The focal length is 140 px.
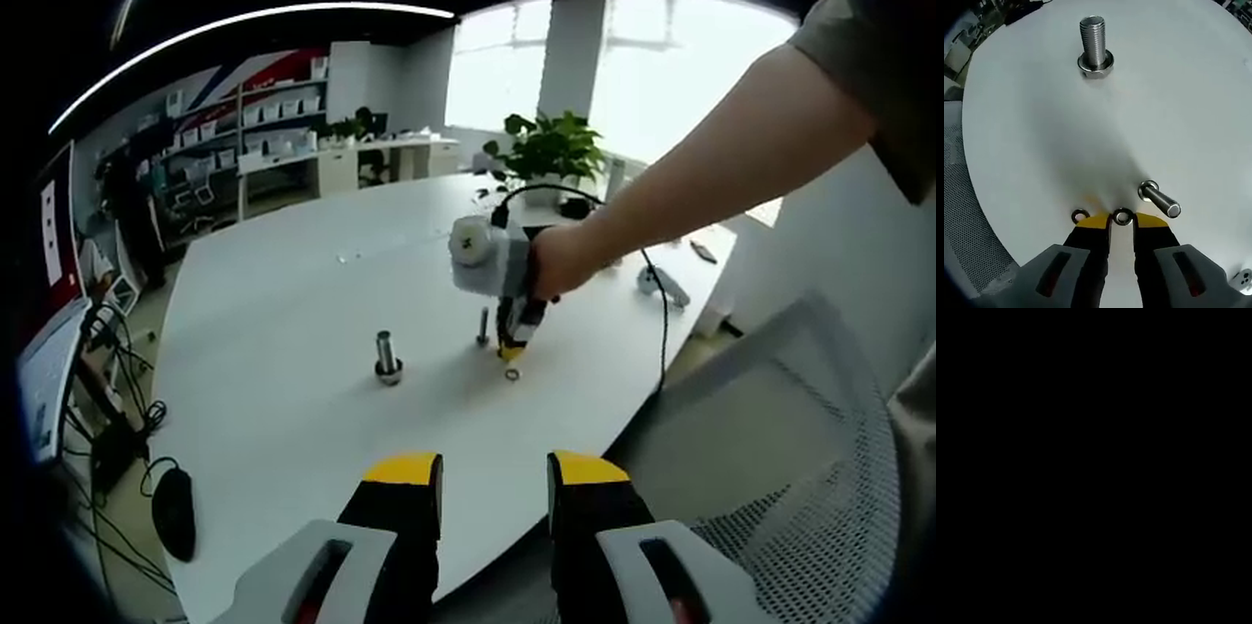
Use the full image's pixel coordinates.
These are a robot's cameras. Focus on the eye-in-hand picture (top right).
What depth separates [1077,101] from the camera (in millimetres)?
127

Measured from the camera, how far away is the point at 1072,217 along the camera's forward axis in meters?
0.121

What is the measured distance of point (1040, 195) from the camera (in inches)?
4.96

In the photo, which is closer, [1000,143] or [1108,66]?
[1108,66]

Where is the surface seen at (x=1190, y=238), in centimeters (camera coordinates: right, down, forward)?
(10.7, 10.3, 11.1)

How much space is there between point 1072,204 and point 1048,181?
32 millimetres

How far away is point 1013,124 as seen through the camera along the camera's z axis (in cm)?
13.2

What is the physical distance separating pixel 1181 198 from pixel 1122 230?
0.227 feet

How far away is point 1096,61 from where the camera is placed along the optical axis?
0.107 meters

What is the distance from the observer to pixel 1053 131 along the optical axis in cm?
12.8

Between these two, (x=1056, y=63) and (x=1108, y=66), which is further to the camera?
(x=1056, y=63)

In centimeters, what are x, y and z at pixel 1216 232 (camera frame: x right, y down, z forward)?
(15.7, 11.0, 10.7)

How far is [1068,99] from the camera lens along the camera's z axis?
0.128 metres

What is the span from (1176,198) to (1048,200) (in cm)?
13.0

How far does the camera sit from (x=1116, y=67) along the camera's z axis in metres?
0.126

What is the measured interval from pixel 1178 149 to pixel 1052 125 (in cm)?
12.9

